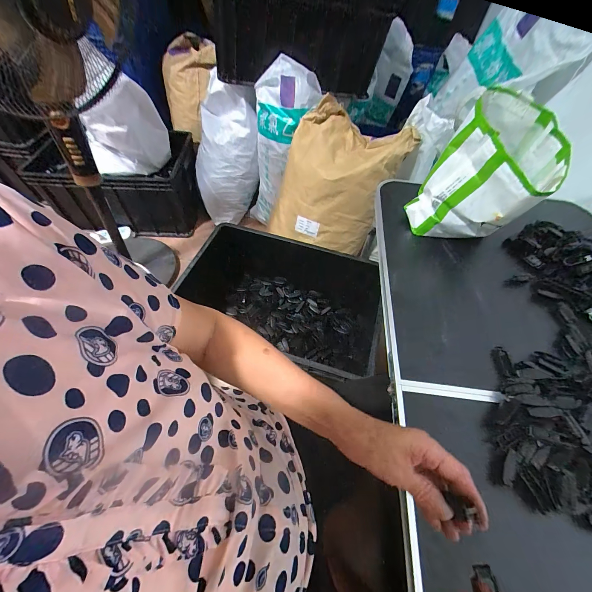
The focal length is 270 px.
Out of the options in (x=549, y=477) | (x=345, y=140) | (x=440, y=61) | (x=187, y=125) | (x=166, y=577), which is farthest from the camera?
(x=440, y=61)

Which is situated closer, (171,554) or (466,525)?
(171,554)

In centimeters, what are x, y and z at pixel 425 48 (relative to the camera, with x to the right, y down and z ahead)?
(71.6, -136.3, 151.5)

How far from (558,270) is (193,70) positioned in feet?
4.837

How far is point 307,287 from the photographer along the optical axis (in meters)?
1.102

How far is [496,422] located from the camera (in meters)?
0.409

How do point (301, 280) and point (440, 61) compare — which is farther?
point (440, 61)

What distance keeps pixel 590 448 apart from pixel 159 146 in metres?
1.463

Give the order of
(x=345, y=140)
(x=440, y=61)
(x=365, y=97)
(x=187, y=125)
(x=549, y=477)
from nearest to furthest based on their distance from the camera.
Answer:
1. (x=549, y=477)
2. (x=345, y=140)
3. (x=365, y=97)
4. (x=187, y=125)
5. (x=440, y=61)

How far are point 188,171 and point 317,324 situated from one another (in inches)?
36.29

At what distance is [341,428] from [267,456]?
10.5 cm

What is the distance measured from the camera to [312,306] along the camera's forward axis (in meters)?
1.096

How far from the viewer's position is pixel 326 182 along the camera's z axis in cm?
96.4

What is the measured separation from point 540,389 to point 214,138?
133.7 cm

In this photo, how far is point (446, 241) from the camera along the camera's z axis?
645 mm

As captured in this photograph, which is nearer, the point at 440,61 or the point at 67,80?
the point at 67,80

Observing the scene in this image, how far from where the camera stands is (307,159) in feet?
3.225

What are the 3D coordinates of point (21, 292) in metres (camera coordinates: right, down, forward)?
(-0.165, -0.002, 0.166)

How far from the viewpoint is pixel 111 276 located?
229 mm

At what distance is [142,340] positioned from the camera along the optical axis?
0.795 ft

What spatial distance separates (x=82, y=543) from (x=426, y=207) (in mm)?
715

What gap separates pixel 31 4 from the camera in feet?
1.410

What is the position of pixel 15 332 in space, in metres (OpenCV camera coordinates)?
(-0.155, 0.020, 0.152)
